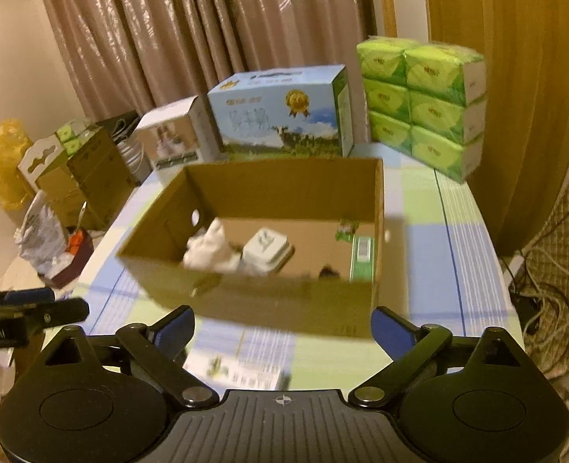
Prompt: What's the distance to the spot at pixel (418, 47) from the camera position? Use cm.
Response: 42.6 centimeters

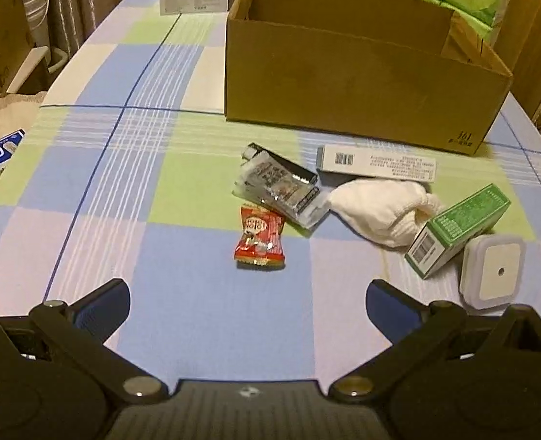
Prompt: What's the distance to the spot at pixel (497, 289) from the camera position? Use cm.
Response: 27.7 centimeters

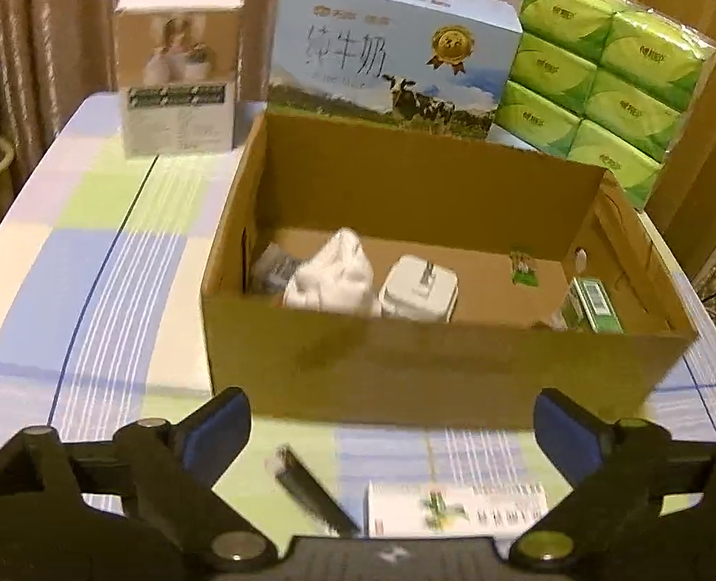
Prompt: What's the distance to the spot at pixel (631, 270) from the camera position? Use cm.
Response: 40.7 centimeters

